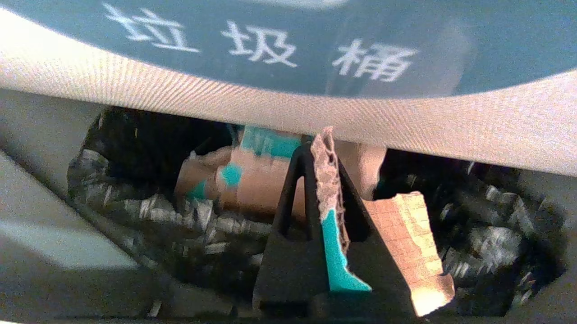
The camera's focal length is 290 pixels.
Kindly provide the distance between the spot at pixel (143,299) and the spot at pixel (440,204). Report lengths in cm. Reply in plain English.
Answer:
The direct distance between the spot at pixel (143,299) and the spot at pixel (440,204) works out to 51.1 centimeters.
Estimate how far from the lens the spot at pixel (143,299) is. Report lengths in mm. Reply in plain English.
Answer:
The camera sees the spot at pixel (143,299) at a depth of 510 millimeters.
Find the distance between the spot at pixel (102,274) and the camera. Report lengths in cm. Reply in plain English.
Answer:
The depth of the spot at pixel (102,274) is 38.1 centimeters.
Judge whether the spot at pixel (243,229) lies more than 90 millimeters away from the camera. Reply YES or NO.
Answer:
YES
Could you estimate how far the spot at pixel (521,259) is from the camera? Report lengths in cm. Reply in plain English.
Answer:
From the lens, the spot at pixel (521,259) is about 20.6 centimeters away.
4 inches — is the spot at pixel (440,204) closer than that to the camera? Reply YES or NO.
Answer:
NO
